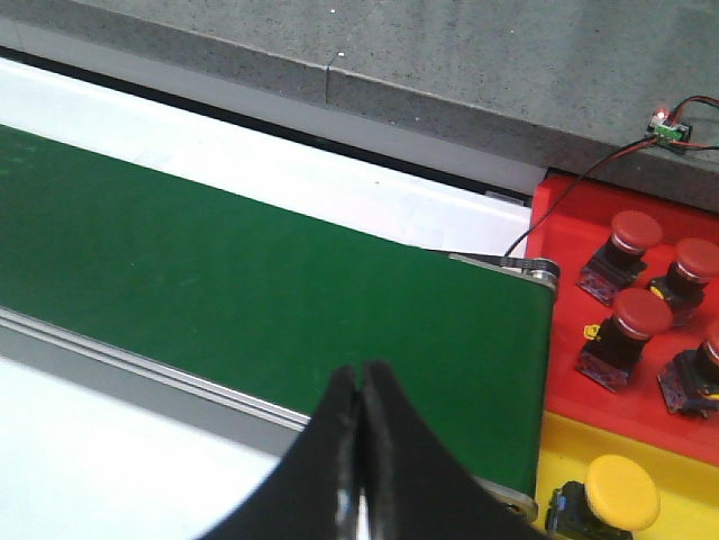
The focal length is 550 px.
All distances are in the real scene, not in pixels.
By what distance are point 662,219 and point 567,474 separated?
0.261m

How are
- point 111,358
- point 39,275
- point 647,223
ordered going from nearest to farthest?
1. point 111,358
2. point 39,275
3. point 647,223

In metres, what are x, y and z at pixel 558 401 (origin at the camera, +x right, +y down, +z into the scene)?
(0.134, 0.095, 0.368)

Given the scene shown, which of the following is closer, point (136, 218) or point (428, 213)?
point (136, 218)

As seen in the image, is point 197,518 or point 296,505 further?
point 197,518

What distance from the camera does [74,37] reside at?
1.900 ft

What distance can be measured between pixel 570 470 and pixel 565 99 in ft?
1.040

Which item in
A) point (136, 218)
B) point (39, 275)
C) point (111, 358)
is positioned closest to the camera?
point (111, 358)

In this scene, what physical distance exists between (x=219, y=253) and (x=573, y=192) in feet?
1.086

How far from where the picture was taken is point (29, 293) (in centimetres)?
34.4

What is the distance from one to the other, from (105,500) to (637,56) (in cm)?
61.1

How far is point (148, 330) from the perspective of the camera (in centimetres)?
33.3

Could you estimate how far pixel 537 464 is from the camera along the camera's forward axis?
11.93 inches

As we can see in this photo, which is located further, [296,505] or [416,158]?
[416,158]

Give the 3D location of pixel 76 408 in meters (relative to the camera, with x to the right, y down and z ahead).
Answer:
(-0.184, 0.100, 0.369)

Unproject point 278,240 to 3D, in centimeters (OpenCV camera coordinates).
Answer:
(-5.5, -1.2, 39.3)

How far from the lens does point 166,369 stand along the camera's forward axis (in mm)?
318

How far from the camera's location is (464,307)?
14.44 inches

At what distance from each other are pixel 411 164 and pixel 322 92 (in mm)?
115

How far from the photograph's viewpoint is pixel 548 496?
1.169 feet

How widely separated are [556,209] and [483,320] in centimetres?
22.3

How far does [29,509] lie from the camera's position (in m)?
0.326

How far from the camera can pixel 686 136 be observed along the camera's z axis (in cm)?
46.4
